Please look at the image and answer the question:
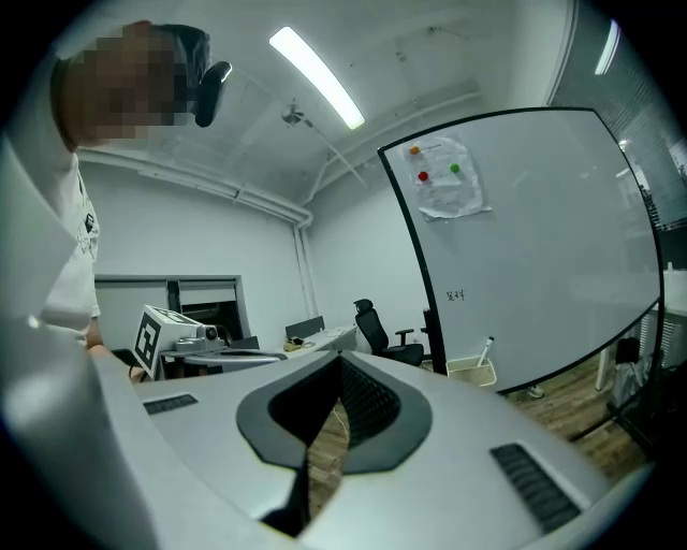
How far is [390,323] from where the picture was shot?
2.283 m

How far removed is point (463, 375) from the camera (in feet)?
1.084

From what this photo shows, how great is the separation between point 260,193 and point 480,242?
2.372 meters

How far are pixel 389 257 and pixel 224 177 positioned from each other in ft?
7.936

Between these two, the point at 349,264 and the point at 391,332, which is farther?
the point at 349,264

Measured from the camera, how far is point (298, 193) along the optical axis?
285.5cm

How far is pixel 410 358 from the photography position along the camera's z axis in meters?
1.414

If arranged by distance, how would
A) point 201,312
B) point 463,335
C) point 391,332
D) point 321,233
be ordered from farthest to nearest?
1. point 321,233
2. point 391,332
3. point 201,312
4. point 463,335

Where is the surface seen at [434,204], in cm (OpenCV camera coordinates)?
(26.7, -20.4, 42.1)

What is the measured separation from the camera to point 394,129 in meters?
2.028

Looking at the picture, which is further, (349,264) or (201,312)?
(349,264)

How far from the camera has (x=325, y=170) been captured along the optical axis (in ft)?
8.723

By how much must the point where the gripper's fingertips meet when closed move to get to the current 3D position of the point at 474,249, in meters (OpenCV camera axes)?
(0.369, -0.119, 0.267)

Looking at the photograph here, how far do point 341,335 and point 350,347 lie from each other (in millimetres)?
427

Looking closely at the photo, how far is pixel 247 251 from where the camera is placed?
2.058 meters

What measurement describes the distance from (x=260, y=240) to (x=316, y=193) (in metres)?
1.487

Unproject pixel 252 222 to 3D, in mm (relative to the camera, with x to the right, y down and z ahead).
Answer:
(-1383, -774, 2224)

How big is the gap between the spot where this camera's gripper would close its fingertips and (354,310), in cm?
250.6

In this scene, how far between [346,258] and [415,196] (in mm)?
2217

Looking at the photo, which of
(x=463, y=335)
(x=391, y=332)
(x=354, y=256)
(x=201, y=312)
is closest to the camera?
(x=463, y=335)

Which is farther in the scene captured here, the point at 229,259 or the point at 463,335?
the point at 229,259

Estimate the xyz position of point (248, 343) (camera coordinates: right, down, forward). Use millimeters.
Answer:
(-1074, 786, 1598)

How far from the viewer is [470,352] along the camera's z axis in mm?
367

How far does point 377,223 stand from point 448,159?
2.088m

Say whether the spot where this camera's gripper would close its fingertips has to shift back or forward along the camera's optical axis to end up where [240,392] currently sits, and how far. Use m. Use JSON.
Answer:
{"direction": "back", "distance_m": 0.061}

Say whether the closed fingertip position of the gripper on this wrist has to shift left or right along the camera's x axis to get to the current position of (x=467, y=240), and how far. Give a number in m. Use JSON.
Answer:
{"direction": "right", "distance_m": 0.352}

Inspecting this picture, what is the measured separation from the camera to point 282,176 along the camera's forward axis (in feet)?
8.389
